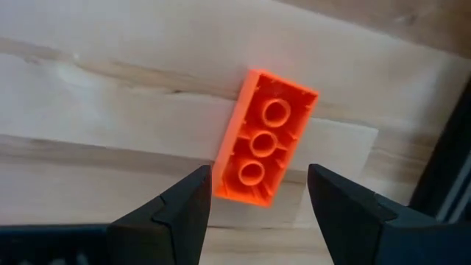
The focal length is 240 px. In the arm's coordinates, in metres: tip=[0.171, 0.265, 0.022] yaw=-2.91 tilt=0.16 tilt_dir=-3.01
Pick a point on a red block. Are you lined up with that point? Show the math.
Red block: pixel (266, 138)
Where the gripper would land: (256, 158)
Offset right in the image: about 0.005 m
Offset up in the image: about 0.010 m
Image right, in the arm's axes = (cos(yaw), sin(yaw)) = (cos(-2.91), sin(-2.91)) = (-0.973, -0.230)
Image up, in the arm's axes = (-sin(yaw), cos(yaw)) = (0.230, -0.973)
Move = offset right * image right + offset up * image up = 0.005 * (-0.973, -0.230) + 0.010 * (0.230, -0.973) = (-0.003, -0.011) m
New position = tip + move = (0.171, 0.265) + (-0.003, -0.011) = (0.168, 0.254) m
Distance to move = sqrt((-0.003)^2 + (-0.011)^2) = 0.011 m
Lined up (within 0.02 m)? 0.011 < 0.02, so yes
